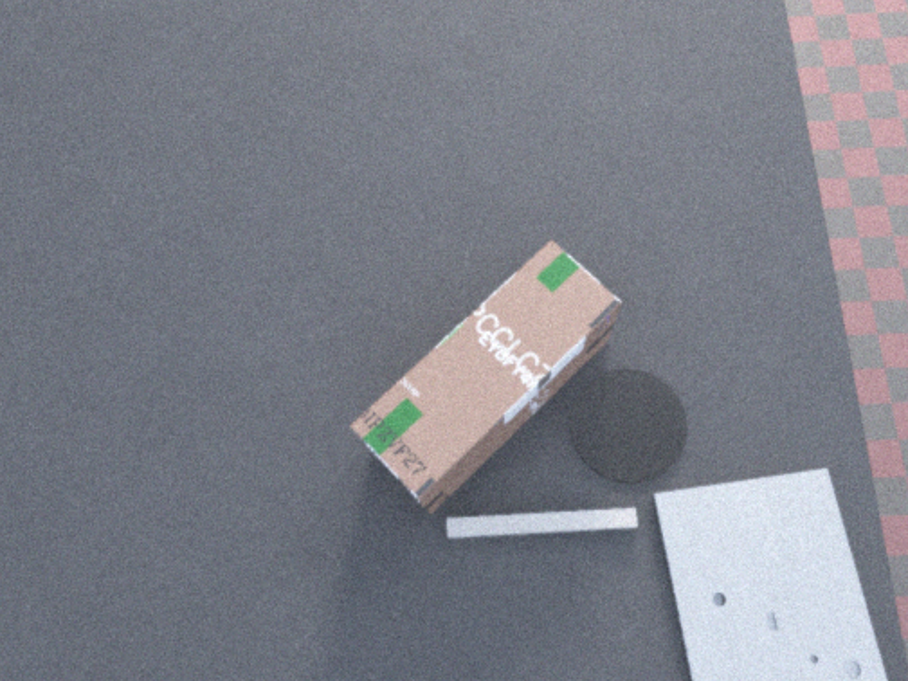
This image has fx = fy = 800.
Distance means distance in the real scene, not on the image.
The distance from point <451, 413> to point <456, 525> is 9.9 centimetres.
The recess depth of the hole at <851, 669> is 0.4 centimetres.
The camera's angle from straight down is 19°.
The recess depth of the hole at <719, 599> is 1.1 centimetres.
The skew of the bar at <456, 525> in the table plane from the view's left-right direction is 2°.
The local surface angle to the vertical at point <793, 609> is 90°.
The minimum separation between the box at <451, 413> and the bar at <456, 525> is 1.2 centimetres.
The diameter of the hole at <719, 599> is 0.9 centimetres.
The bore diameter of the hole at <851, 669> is 1.2 centimetres.
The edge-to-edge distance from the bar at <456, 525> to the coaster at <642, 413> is 2.0 centimetres.
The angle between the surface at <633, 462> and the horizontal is 0°.
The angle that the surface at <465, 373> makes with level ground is 0°.
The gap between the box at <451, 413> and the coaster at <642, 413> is 1.3 centimetres.
